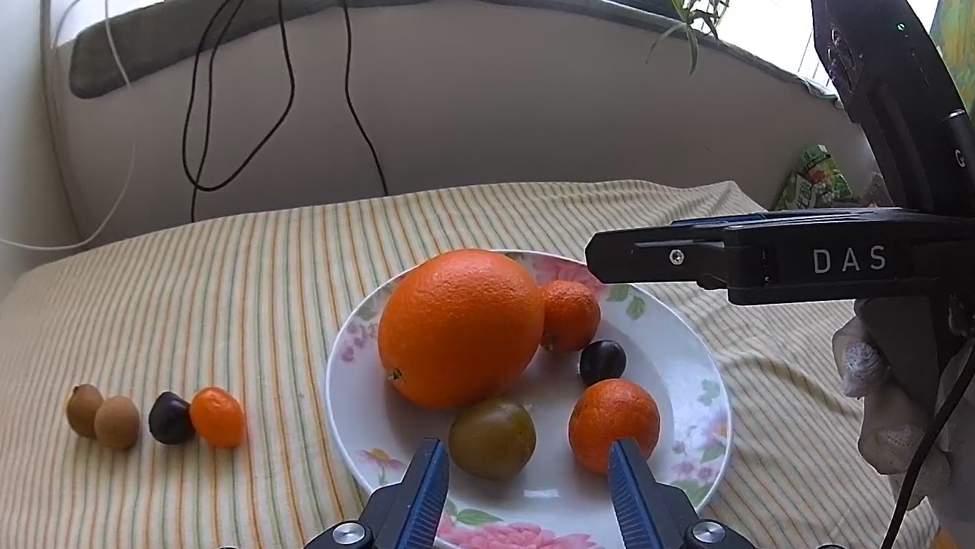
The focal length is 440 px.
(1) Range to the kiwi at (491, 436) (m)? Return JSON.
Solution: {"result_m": 0.160}
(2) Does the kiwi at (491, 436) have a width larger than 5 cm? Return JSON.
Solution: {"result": false}
